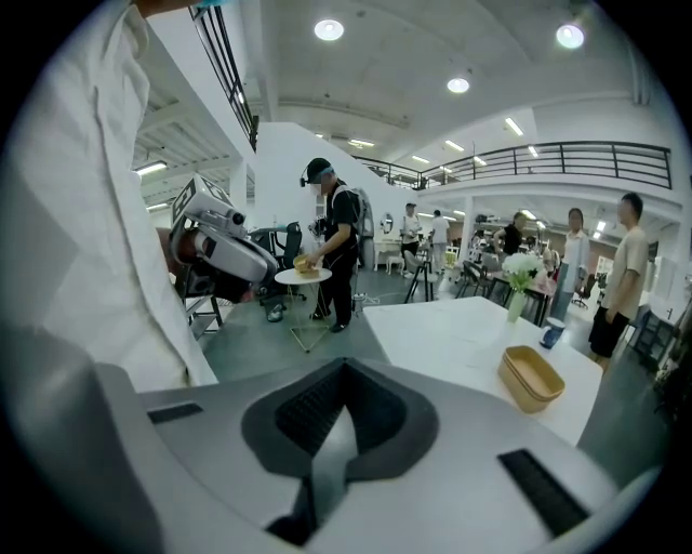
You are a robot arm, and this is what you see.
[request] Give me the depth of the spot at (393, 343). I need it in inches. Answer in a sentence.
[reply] Along the camera's viewing axis, the spot at (393, 343) is 17.3 in out.
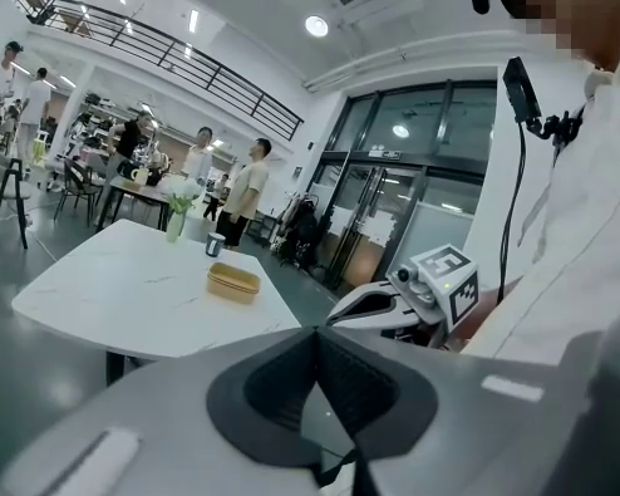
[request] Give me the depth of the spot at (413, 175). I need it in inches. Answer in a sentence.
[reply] Along the camera's viewing axis, the spot at (413, 175) is 105.3 in out.
